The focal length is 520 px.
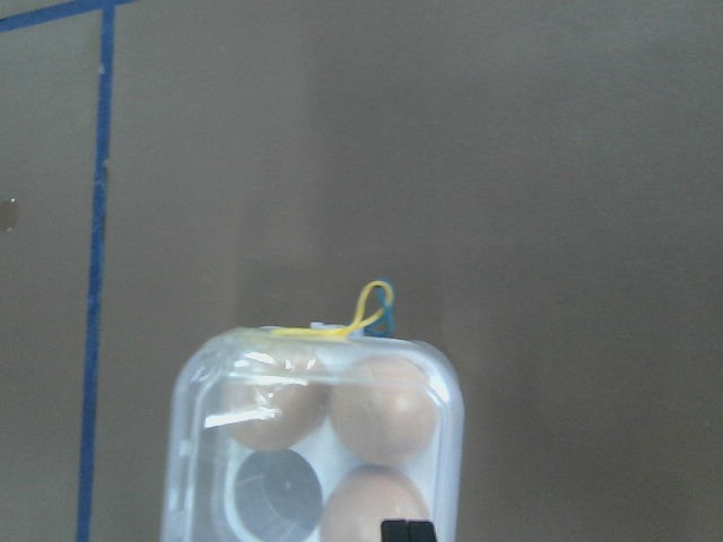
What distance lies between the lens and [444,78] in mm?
256

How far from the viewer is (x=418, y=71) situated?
0.26 meters

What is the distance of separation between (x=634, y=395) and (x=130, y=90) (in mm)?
317

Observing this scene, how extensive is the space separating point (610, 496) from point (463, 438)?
0.06 meters

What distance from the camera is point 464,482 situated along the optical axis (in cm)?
23.9

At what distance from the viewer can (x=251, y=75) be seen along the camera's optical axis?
290 millimetres

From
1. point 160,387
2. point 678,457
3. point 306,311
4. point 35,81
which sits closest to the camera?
point 678,457

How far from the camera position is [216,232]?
0.29 m

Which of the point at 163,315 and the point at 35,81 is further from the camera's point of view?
the point at 35,81

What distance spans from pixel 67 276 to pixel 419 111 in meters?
0.23

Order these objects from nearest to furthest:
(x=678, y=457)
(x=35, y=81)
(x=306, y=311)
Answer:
(x=678, y=457)
(x=306, y=311)
(x=35, y=81)

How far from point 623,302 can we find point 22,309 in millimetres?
345

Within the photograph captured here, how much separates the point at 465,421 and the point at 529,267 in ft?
0.25

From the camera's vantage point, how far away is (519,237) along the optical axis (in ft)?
0.79

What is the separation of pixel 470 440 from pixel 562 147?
14.0 centimetres

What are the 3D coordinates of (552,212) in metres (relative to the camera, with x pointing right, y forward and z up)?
(0.086, 0.236, 0.026)

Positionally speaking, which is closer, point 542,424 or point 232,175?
point 542,424

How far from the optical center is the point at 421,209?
0.26 metres

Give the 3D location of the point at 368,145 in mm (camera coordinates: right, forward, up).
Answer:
(3, 266, 63)

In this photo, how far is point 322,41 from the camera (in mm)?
278

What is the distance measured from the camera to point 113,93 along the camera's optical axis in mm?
320

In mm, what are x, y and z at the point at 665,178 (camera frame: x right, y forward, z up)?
(130, 223, 39)
